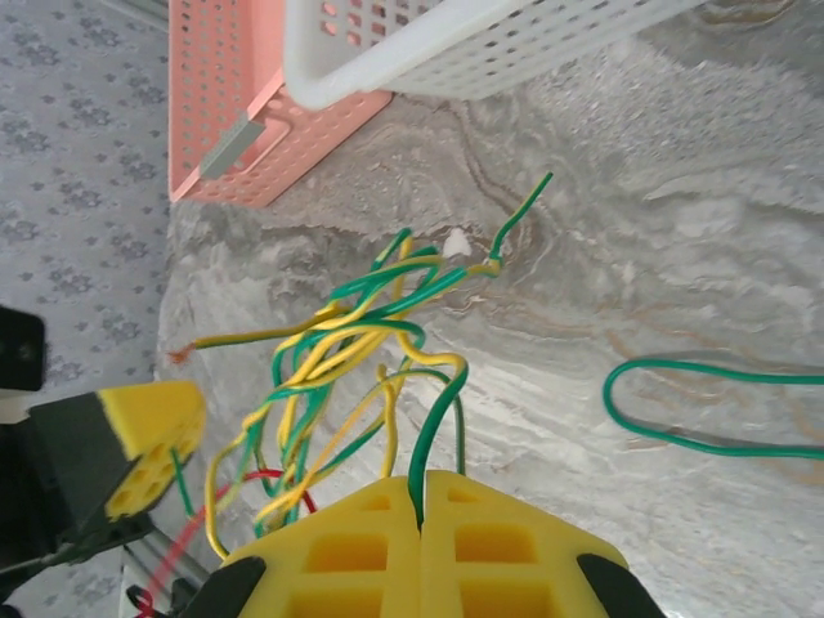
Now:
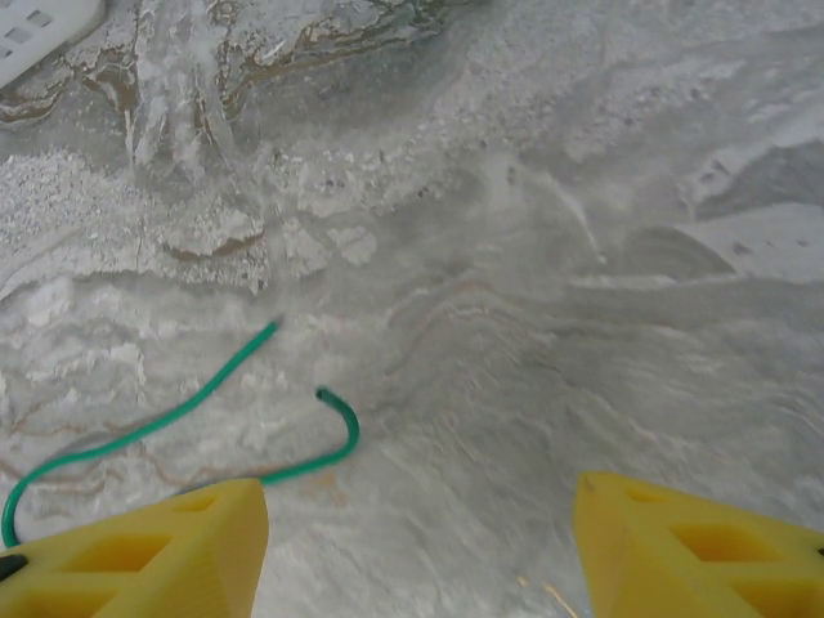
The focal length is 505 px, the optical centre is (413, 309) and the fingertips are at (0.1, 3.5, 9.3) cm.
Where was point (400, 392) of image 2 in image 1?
out of view
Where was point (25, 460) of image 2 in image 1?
[637, 344]
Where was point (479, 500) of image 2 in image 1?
out of view
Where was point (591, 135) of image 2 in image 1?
out of view
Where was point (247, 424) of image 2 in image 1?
out of view
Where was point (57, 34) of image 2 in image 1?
out of view
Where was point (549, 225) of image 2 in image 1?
out of view
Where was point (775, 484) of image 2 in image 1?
out of view
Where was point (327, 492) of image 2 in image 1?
out of view
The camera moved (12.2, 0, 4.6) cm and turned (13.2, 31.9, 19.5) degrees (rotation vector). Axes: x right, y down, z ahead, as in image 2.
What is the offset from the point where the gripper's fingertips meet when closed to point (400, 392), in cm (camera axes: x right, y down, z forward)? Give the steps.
Same point in image 1: out of view, so can't triangulate
Estimated depth ≈ 14.4 cm
Right of the camera = (x - centre x) · depth / focal length = (400 - 413) · 14.4 / 505 = -0.4 cm
Down from the camera = (y - centre y) · depth / focal length = (392 - 309) · 14.4 / 505 = 2.4 cm
From the fingertips = (right, down, depth) - fingertips = (-0.4, 2.4, 14.4) - (0.1, 3.5, 9.3) = (-0.5, -1.1, 5.1) cm
Between the fingers? no
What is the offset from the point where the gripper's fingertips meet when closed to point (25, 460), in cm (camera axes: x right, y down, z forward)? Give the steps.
Same point in image 1: (637, 344)
Lens distortion: small
With the camera's turn undone = (637, 344) rotated by (-13.2, -31.9, -19.5) degrees = (367, 430)
Parallax in x = 367 - 25 = 342 px
Pixels from centre = 367 - 413 = -46 px
Depth = (focal length · move right - pixels from centre · move ahead) / parallax = (505 · 12.2 - (-46) · 4.6) / 342 = (6161 - (-211.6)) / 342 = 6372.6 / 342 = 18.6 cm
Right of the camera ≈ -14.5 cm
Down from the camera ≈ 5.6 cm
From the fingertips = (right, down, depth) - fingertips = (-14.5, 5.6, 18.6) - (0.1, 3.5, 9.3) = (-14.6, 2.1, 9.3) cm
Between the fingers? no
